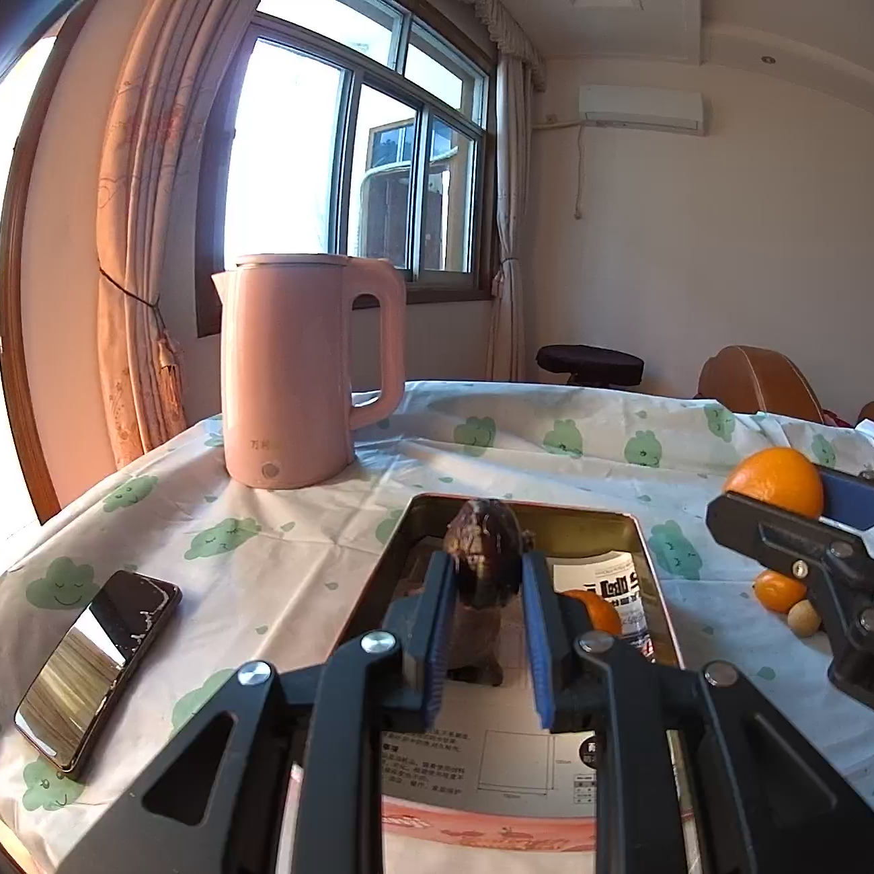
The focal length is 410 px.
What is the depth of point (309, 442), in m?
0.355
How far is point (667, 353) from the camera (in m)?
2.340
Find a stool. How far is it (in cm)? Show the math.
Location: (599, 368)
Opposite edges: (536, 360), (643, 372)
Apparent size = √((643 − 536)² + (372 − 360)²) = 108 px
True size ≈ 58.0 cm
Distance from the camera = focal length × true size ÷ apparent size = 410 × 58.0 ÷ 108 = 220.2 cm
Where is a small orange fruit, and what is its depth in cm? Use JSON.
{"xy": [778, 474], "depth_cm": 10.7}
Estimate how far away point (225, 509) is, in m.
0.305
